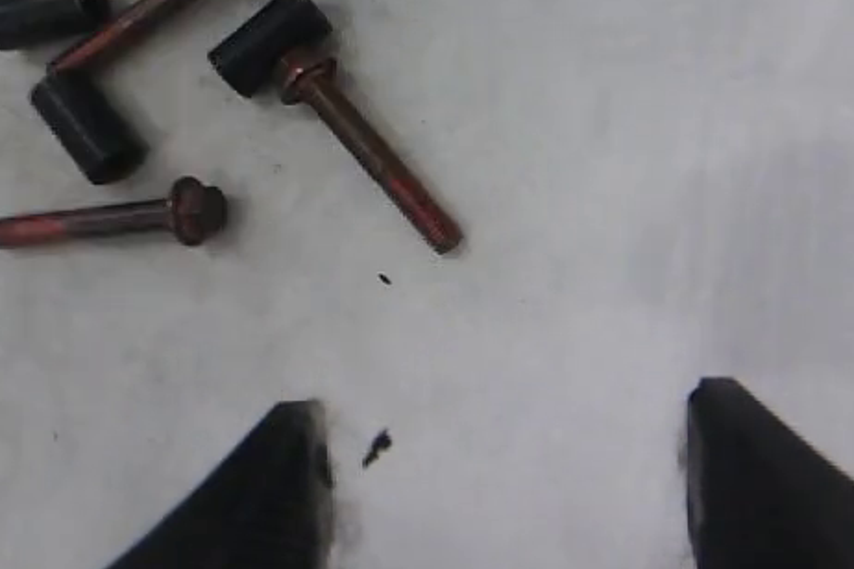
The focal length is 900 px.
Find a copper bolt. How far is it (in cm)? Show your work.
Pixel: (305, 71)
Edge pixels: (283, 56), (459, 227)
Span in pixels = √((459 − 283)² + (227 − 56)²) = 245 px
True span ≈ 7.2 cm
Depth = focal length × true span ÷ span in pixels = 900 × 7.2 ÷ 245 = 26.4 cm
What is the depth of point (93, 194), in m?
0.279
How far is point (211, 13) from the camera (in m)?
0.283
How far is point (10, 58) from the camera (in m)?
0.290
